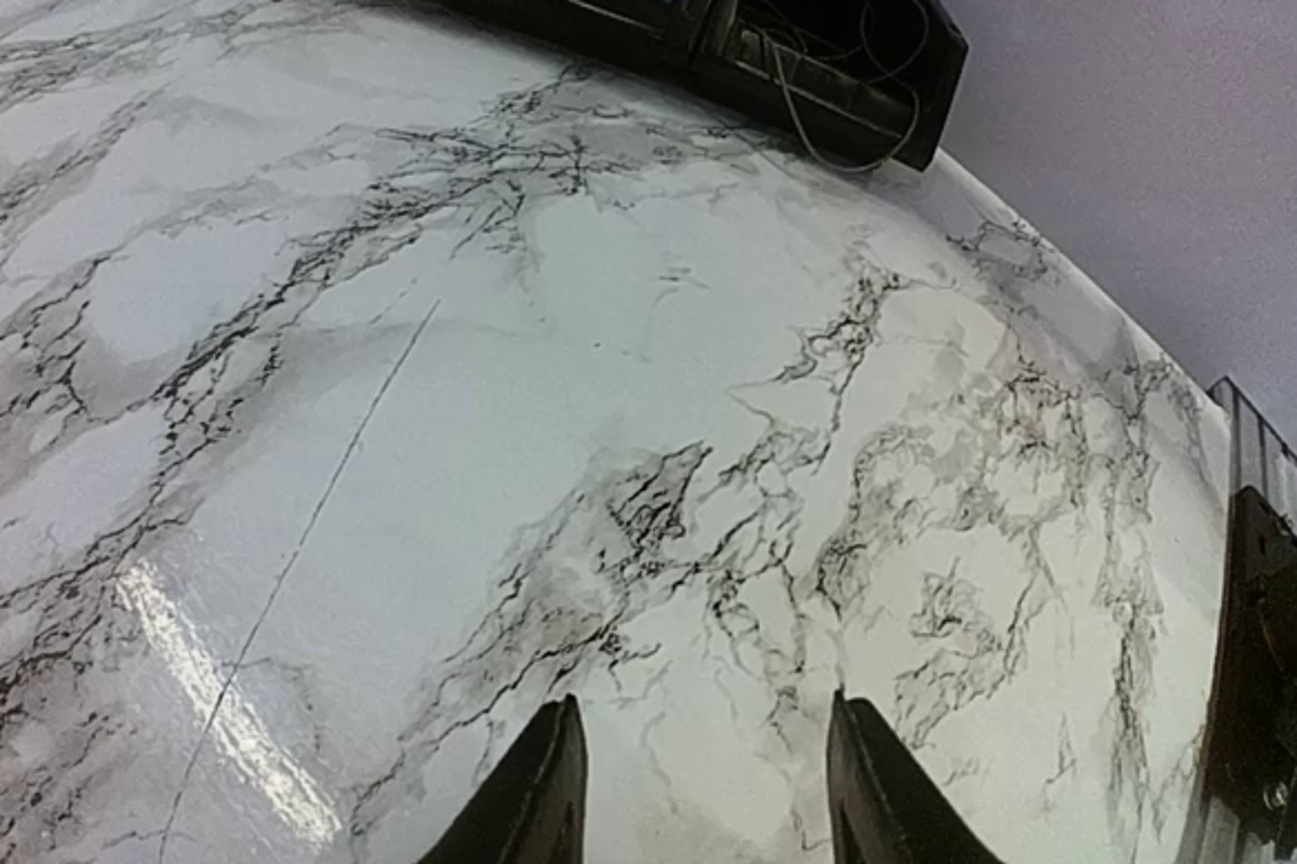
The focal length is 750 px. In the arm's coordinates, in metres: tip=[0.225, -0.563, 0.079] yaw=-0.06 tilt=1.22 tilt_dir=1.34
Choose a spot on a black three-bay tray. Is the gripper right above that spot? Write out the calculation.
Black three-bay tray: pixel (711, 3)
Spot straight below the gripper: (580, 796)
Gap right in the picture ~ 0.011 m
Gap up in the picture ~ 0.283 m
Picture right, in the arm's axes = (cos(yaw), sin(yaw)) = (cos(-0.06), sin(-0.06)) = (0.998, -0.060)
Picture up, in the arm's axes = (-sin(yaw), cos(yaw)) = (0.060, 0.998)
Move = gap right * picture right + gap up * picture up = 0.011 * (0.998, -0.060) + 0.283 * (0.060, 0.998) = (0.028, 0.282) m
New position = tip + move = (0.225, -0.563) + (0.028, 0.282) = (0.253, -0.281) m
Length of the move = sqrt(0.028**2 + 0.282**2) = 0.283 m
Lined up (within 0.02 m)? 0.283 >= 0.02, so no
